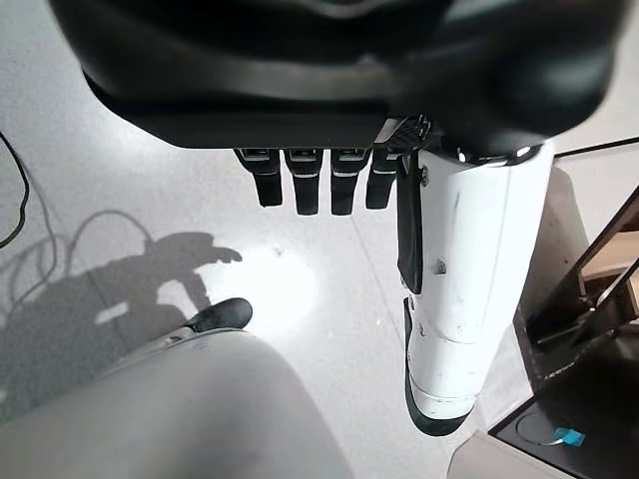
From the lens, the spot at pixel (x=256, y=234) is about 75.7 cm away.
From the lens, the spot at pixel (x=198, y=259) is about 72.7 cm away.
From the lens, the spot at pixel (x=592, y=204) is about 94.9 cm away.
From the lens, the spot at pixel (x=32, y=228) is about 65.4 cm away.
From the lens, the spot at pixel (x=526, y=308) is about 87.1 cm away.
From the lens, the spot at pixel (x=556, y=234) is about 90.7 cm away.
